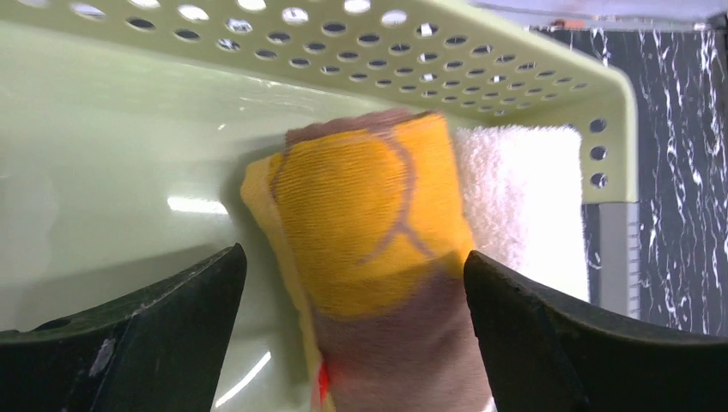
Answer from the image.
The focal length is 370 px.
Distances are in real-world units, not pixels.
- distance from point <662, 37> to point <391, 197>: 464mm.
- point <212, 366> camera depth: 118mm.
- 3D distance between point <212, 366> and point <570, 110>: 214mm.
- measured depth of point <169, 248>: 145mm.
- relative depth point <662, 37> wrt point <391, 197>: 279mm.
- point <433, 295> range from camera: 129mm.
